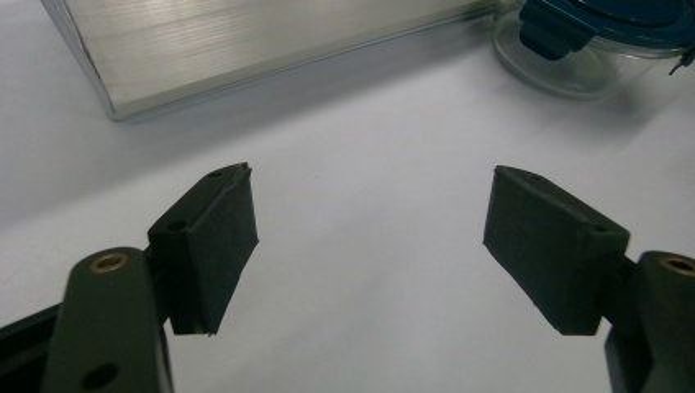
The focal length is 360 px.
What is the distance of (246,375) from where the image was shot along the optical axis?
154 mm

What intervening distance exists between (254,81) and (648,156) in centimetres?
30.3

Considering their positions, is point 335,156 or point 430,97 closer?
point 335,156

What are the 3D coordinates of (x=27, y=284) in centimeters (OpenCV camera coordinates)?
(-14.7, 4.0, 16.1)

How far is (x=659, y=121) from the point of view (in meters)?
0.297

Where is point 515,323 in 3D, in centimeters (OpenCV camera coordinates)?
(8.7, 6.6, 18.4)

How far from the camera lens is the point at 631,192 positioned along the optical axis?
0.815 ft

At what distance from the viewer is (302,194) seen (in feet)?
0.686

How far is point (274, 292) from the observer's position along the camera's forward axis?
0.176 m

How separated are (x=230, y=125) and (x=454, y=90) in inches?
6.81

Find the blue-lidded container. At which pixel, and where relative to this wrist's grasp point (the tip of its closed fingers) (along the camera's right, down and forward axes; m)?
[599, 38], offset (0.164, -0.102, 0.130)

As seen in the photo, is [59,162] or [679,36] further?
[679,36]

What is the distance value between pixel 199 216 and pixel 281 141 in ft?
0.515

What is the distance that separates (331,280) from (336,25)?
20.4cm

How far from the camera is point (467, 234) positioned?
210 mm

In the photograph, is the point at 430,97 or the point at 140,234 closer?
the point at 140,234

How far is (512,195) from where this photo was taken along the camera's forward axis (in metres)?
0.097

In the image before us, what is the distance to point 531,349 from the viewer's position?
178 millimetres
